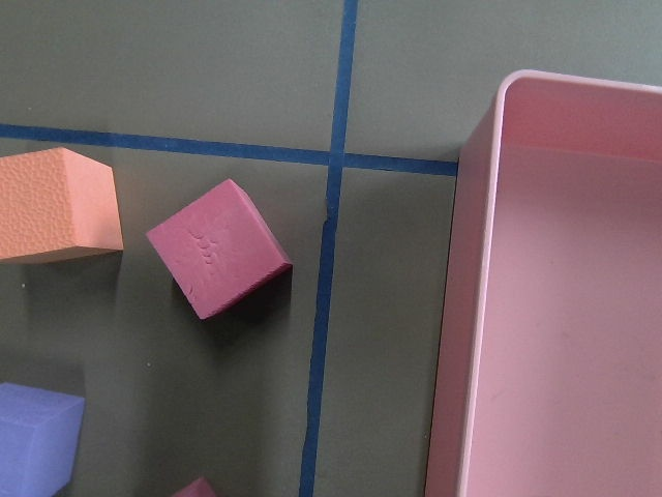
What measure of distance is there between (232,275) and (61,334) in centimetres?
15.3

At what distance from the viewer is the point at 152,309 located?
343 millimetres

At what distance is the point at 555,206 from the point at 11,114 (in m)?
0.40

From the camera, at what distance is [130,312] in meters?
0.34

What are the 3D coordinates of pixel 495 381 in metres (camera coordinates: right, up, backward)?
(0.116, -0.096, -0.340)

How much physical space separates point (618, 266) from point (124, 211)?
356 millimetres

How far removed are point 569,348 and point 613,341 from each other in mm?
32

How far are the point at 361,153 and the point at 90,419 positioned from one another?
0.894 ft

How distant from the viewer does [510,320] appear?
34.1cm

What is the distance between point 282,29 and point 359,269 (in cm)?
18.3

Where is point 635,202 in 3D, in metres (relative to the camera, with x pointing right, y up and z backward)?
(0.218, 0.032, -0.343)

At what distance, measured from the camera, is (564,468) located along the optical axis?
33.8cm

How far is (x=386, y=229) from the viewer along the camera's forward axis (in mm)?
344

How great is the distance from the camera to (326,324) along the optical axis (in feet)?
1.12

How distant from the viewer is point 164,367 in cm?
34.3

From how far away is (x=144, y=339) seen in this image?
1.126 ft

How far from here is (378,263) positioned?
13.53 inches

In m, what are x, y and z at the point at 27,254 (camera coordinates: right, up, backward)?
(-0.181, -0.004, -0.283)
